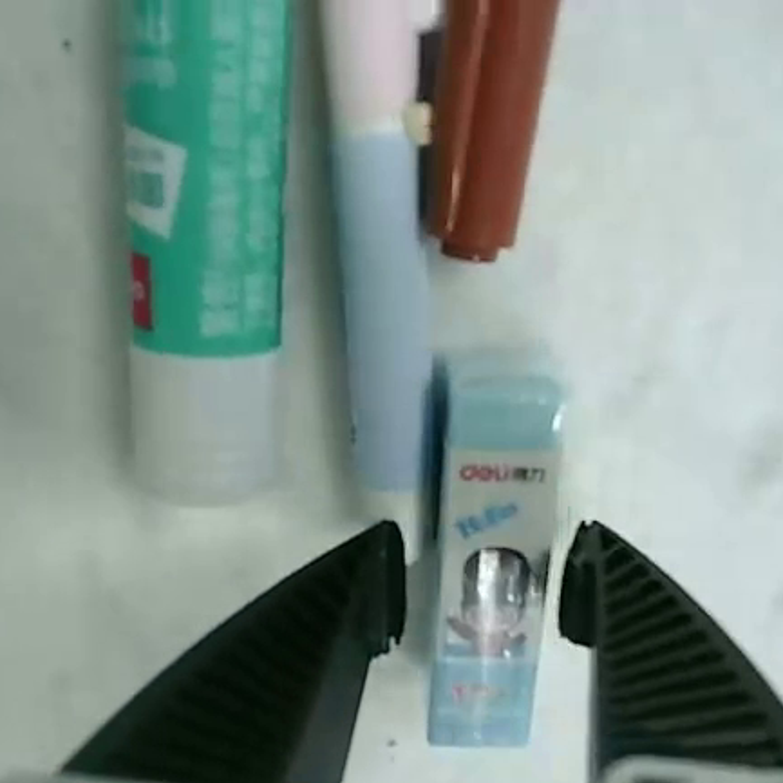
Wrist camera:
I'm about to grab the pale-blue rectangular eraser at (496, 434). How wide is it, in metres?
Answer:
~0.020 metres
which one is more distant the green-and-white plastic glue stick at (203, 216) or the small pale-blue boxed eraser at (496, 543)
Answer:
the small pale-blue boxed eraser
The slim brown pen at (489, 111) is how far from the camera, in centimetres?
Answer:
~11.9 centimetres
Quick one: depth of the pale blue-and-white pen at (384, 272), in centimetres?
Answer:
~13.1 centimetres
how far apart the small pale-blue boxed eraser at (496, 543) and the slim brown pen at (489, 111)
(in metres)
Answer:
~0.071 metres
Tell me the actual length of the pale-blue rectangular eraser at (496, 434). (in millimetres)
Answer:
~78 millimetres
